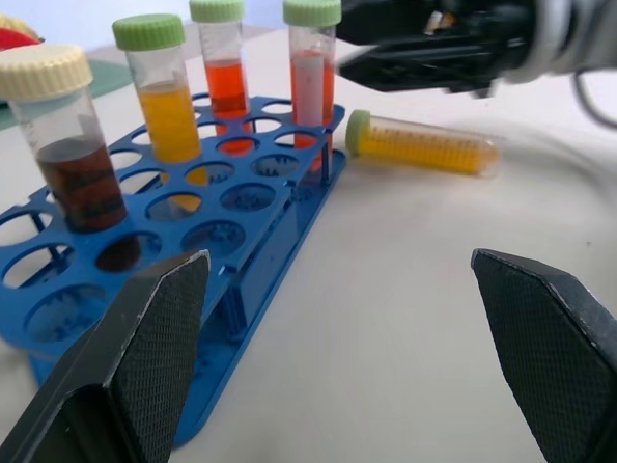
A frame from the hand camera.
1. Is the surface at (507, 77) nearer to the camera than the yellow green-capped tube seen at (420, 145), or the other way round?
the surface at (507, 77)
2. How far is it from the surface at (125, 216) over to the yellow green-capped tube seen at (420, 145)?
~216 mm
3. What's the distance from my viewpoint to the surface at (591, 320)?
~66 mm
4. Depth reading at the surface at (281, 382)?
~173 mm
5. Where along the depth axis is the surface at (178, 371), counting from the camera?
~82 mm
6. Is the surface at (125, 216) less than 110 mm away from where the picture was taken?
no
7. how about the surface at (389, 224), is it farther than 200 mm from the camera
yes
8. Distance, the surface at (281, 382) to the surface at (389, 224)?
~127 mm
